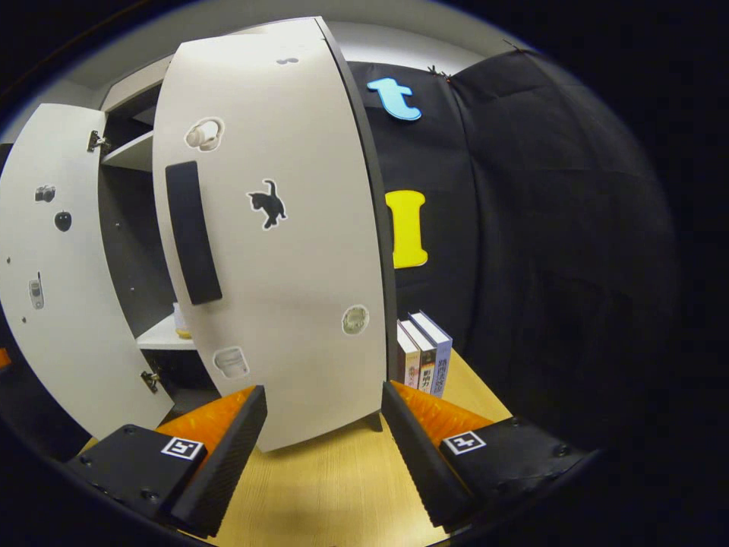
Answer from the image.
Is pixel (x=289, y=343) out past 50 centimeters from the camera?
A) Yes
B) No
B

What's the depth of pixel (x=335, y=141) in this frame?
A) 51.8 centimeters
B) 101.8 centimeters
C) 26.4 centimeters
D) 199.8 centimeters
C

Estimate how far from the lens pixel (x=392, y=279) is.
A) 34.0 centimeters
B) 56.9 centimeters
A

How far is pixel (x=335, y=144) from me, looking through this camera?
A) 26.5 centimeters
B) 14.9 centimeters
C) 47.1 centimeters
A

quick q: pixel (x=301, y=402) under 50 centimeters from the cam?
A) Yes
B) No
A

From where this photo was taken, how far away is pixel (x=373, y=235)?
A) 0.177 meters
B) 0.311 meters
B

